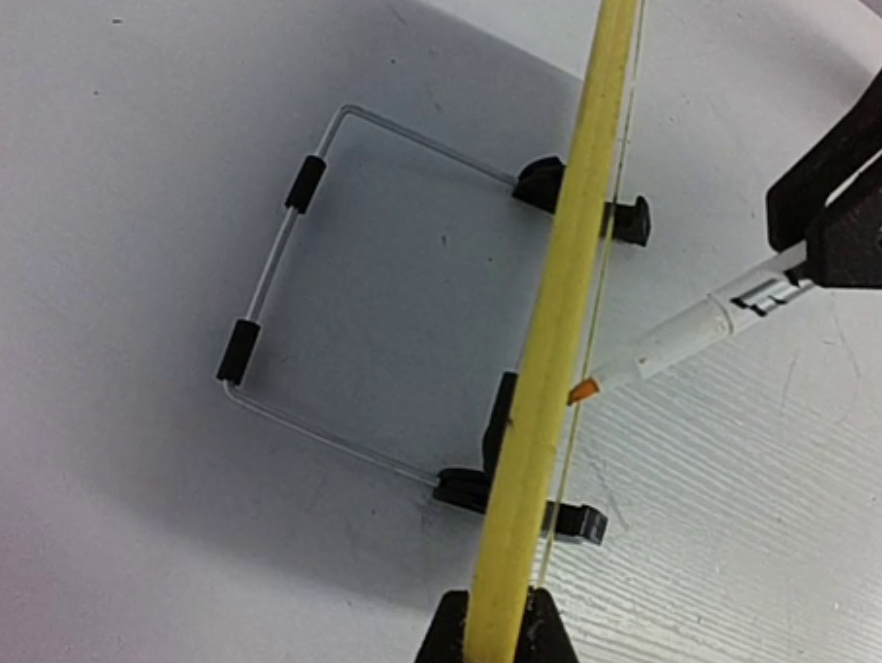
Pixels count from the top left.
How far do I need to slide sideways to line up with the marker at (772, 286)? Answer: About 5.5 cm to the right, I think.
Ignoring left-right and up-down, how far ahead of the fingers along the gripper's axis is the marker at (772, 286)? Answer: I'd say 5.3 cm.
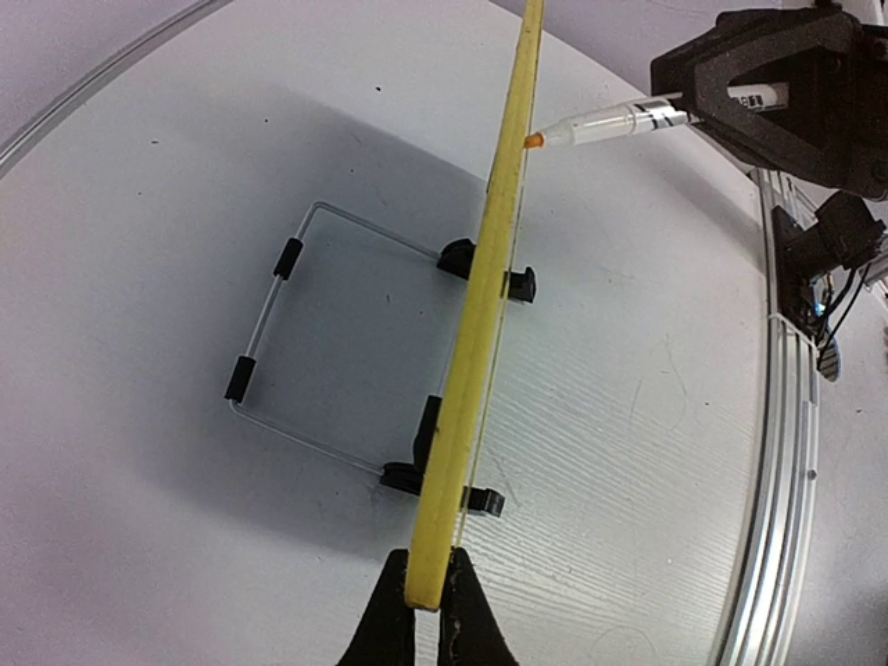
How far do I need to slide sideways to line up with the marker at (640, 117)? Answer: About 5.8 cm to the right, I think.
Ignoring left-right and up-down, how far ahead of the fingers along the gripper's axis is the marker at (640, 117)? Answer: I'd say 6.8 cm.
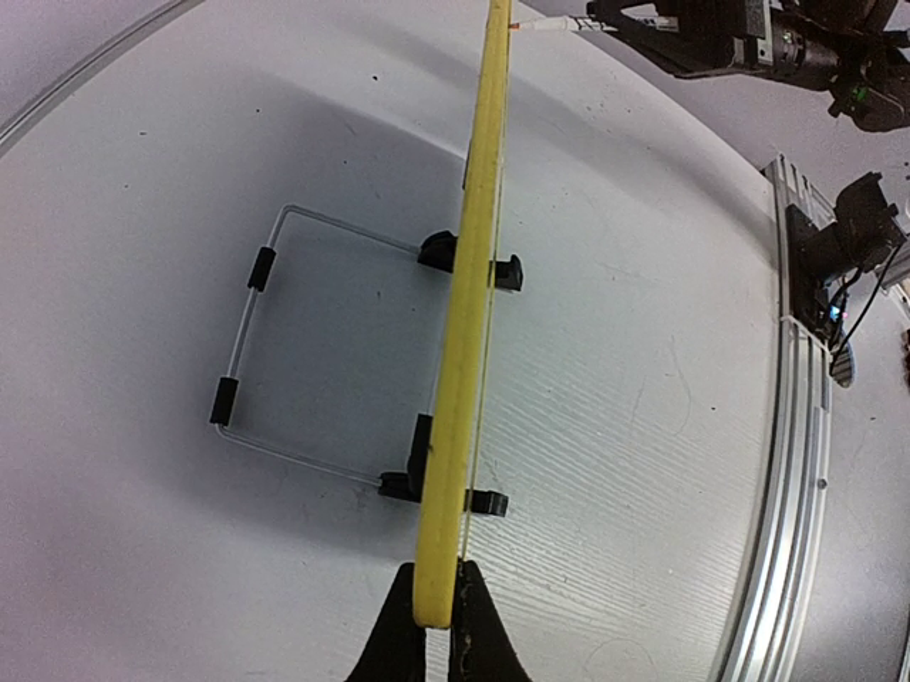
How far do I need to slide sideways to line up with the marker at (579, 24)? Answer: About 7.9 cm to the right, I think.
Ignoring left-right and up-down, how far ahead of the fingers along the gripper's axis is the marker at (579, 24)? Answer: I'd say 23.2 cm.
